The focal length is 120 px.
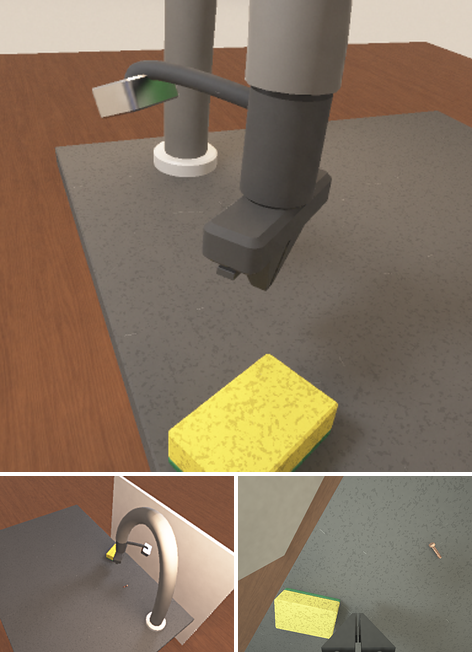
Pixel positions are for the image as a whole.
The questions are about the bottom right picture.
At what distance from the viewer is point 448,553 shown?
180 mm

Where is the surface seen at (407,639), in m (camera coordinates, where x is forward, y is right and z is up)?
(0.256, 0.112, -0.160)

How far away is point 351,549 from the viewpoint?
185 mm

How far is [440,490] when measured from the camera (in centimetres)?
15.0

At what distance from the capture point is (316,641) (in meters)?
0.272

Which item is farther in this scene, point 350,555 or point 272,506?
point 272,506

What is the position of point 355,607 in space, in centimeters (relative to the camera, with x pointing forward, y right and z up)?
(22.9, 0.1, -8.2)

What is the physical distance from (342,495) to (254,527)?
26.31 inches

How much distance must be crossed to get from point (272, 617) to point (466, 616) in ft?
1.243

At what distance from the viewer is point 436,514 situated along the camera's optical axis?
160mm

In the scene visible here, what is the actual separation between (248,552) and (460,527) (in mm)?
907

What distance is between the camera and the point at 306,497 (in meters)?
0.894

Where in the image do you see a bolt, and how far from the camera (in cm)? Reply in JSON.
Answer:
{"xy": [434, 549], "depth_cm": 17.3}

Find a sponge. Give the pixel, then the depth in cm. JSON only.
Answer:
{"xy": [306, 613], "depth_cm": 19.5}

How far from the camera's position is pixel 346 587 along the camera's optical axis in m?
0.213

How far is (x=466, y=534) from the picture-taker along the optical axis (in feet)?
0.552

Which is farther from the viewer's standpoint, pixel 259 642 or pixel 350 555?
pixel 259 642

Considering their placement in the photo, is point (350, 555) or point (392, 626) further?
point (392, 626)

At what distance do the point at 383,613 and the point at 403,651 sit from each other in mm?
122
